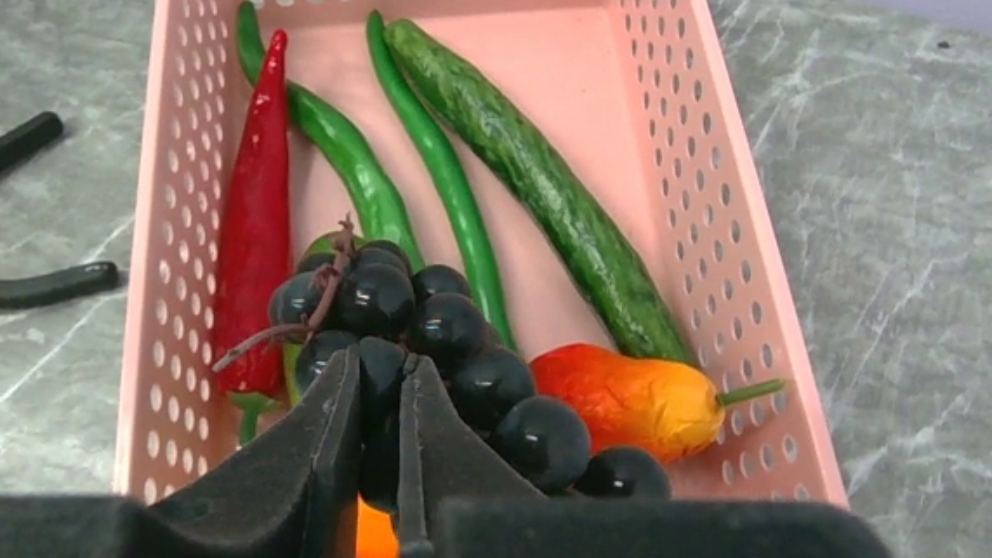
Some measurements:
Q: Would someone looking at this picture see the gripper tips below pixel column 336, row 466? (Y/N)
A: N
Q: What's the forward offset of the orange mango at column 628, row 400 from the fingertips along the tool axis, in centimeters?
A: 4.2 centimeters
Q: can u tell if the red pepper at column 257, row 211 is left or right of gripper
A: left
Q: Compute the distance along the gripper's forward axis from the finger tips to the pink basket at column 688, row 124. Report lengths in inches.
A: 6.0 inches
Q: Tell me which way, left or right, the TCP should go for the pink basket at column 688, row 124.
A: right
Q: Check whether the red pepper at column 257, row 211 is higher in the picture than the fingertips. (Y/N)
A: Y
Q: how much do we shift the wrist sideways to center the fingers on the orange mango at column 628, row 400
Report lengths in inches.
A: 2.9 inches to the right
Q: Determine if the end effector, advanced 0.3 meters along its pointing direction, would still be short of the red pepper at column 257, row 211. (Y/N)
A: N
